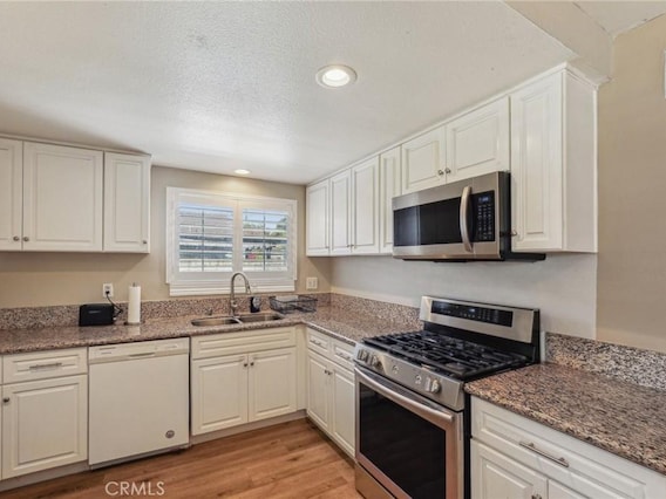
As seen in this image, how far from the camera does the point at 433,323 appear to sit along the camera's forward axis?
2343mm

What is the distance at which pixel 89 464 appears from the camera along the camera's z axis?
2.29 meters

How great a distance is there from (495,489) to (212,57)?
2074 millimetres

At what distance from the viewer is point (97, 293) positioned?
9.36 ft

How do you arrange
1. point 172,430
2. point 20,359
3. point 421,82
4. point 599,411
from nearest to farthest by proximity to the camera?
point 599,411, point 421,82, point 20,359, point 172,430

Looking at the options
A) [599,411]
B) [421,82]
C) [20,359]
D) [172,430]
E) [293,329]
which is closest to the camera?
[599,411]

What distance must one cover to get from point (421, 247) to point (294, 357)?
61.4 inches

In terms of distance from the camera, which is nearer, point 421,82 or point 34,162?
point 421,82

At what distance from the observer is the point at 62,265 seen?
108 inches

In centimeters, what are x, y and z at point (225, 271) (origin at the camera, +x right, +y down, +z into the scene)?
(-104, 21, 338)

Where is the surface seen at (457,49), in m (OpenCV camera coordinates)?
(0.50, -0.79, 1.37)

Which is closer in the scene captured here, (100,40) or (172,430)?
(100,40)

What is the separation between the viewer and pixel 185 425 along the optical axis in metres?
2.54

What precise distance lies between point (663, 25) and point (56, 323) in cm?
399

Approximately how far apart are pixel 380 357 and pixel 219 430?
1618 millimetres

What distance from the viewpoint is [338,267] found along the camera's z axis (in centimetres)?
373

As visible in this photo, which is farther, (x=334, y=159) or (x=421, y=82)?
(x=334, y=159)

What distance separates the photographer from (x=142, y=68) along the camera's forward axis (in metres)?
1.51

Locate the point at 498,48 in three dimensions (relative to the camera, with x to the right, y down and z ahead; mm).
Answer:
(655, -794, 1361)

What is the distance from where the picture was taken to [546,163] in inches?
59.6

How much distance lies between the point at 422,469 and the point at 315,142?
6.72ft

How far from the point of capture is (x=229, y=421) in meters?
2.71

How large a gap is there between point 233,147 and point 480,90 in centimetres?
168
